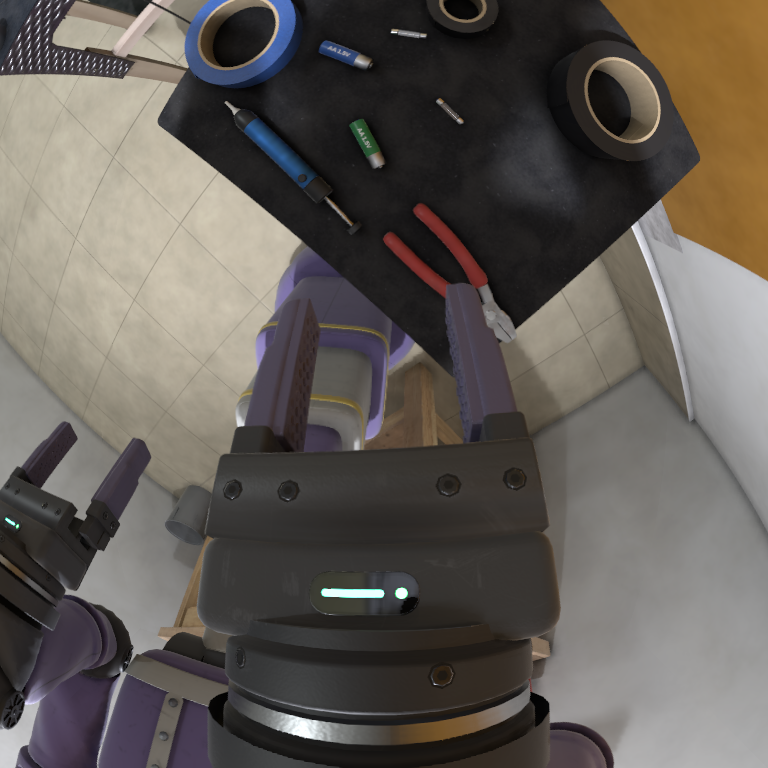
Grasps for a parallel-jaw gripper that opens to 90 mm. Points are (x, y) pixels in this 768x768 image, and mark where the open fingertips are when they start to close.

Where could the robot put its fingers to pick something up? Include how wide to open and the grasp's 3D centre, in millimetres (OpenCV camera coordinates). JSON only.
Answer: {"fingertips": [[338, 72], [356, 42]], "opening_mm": 36, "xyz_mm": [-32, -292, 229]}

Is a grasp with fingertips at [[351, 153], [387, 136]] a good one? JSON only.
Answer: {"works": true}

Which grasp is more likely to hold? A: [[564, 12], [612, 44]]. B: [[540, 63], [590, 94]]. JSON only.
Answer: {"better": "B", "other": "finger_hits_object"}

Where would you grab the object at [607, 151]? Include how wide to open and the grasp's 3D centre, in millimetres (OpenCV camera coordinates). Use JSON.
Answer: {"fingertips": [[616, 126], [628, 168]], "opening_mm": 44, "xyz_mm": [227, -225, 238]}

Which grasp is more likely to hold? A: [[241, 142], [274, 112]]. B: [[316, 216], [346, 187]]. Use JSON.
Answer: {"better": "A", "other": "slips"}

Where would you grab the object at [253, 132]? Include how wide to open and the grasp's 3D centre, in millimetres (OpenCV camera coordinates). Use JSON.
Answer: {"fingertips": [[262, 161], [291, 131]], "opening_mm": 41, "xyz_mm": [-101, -224, 280]}

